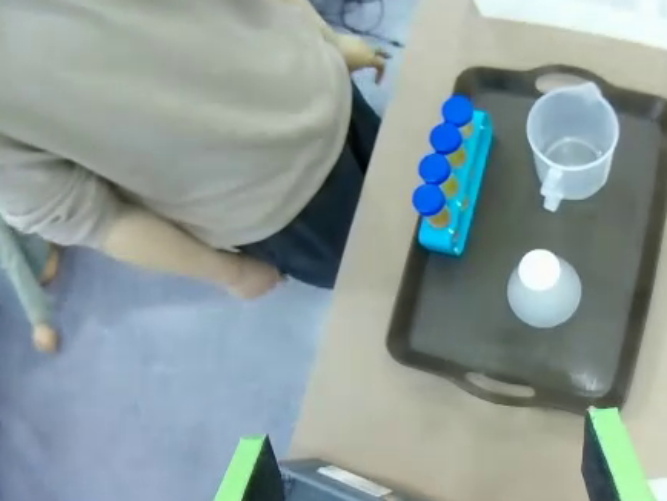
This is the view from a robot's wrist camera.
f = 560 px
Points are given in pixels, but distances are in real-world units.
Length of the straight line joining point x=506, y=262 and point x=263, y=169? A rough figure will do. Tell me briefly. It's about 0.32m.
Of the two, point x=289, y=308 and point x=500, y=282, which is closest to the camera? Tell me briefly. Looks like point x=500, y=282.
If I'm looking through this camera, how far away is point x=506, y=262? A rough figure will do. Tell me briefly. Around 0.64m.
